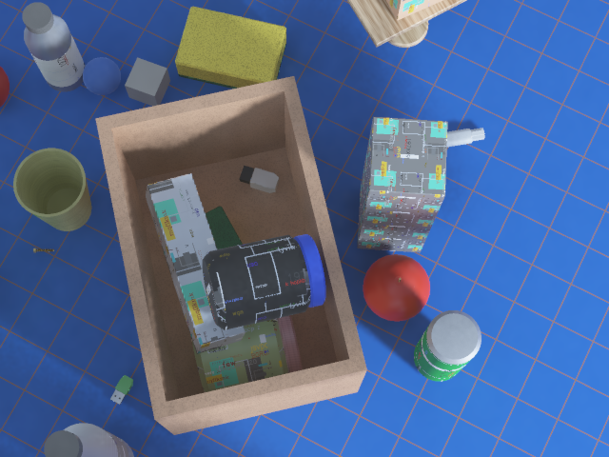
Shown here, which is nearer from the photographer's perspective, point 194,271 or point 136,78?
point 194,271

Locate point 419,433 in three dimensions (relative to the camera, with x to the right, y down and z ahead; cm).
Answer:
(12.2, 21.8, 118.4)

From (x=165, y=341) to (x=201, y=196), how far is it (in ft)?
0.581

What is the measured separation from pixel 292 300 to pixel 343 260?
20.6 centimetres

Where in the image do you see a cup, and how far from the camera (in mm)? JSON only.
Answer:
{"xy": [53, 188], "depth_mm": 1239}

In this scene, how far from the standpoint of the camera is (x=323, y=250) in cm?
106.1

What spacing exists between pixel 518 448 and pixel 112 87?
1.956 ft

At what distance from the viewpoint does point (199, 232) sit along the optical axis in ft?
3.640

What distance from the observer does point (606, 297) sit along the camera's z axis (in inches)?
48.19

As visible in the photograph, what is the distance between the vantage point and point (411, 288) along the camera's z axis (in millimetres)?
1160

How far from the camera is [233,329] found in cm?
108.4

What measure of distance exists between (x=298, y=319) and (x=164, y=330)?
145 mm

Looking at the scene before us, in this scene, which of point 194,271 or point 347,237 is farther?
point 347,237

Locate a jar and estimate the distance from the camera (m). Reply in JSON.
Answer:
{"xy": [264, 280], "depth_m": 1.025}

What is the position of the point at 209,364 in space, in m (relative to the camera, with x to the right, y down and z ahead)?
(-0.095, 0.136, 1.116)

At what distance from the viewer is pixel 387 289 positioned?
1.159 metres

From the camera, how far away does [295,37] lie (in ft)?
4.276

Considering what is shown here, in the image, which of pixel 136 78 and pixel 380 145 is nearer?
pixel 380 145

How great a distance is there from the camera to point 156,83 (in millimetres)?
1248
